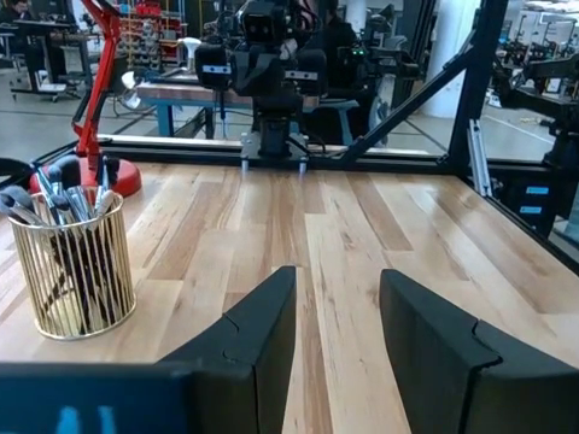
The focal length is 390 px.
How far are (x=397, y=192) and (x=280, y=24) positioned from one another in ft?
1.059

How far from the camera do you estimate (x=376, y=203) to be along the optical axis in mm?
615

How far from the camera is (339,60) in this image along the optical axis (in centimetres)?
183.0

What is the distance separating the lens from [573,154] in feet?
2.469

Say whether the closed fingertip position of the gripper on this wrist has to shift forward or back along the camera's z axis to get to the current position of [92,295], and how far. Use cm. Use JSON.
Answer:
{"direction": "forward", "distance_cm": 21.1}

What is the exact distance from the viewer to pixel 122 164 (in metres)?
0.640

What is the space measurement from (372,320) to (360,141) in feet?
1.486

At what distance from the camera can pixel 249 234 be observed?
0.503 m

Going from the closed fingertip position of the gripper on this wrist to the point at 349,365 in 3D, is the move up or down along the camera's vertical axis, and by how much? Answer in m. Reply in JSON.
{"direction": "down", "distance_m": 0.098}

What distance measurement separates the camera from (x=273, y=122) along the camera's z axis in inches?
28.41

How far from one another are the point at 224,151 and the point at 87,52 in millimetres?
5392

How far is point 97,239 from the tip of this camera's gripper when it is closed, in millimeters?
254

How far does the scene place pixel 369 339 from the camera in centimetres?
33.4

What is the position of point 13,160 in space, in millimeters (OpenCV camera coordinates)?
(-398, -81, 582)

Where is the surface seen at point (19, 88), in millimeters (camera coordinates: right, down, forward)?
(-3403, -1623, 5093)

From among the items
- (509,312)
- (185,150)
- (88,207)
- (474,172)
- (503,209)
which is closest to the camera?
(88,207)

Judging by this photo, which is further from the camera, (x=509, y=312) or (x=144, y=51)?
(x=144, y=51)

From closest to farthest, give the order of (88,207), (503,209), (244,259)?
(88,207) < (244,259) < (503,209)

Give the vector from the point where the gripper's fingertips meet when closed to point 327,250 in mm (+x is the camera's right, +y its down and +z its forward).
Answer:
(30, 20, 363)

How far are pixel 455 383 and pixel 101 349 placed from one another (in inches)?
12.40

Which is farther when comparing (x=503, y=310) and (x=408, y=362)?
(x=503, y=310)

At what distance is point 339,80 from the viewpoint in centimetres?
188.4

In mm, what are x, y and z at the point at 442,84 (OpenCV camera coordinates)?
(273, -237, 686)

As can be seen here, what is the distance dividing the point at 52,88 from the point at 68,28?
0.773 meters

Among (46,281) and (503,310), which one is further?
(503,310)

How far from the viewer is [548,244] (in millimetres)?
502

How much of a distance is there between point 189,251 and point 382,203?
31.4 centimetres
